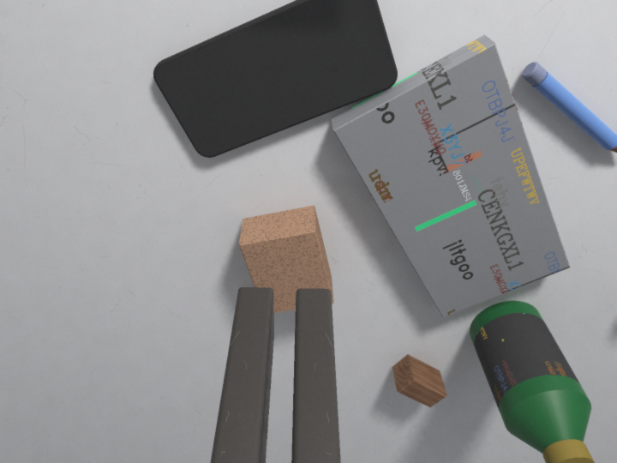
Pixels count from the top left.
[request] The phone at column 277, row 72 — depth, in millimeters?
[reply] approximately 296 millimeters
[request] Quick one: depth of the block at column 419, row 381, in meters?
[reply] approximately 0.439 meters
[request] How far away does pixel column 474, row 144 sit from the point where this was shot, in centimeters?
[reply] approximately 31.3 centimeters
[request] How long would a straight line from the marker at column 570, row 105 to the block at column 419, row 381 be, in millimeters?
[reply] approximately 264 millimeters
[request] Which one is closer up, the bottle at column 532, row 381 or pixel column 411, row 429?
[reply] the bottle at column 532, row 381
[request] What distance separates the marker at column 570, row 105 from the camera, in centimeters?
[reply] approximately 30.8 centimeters
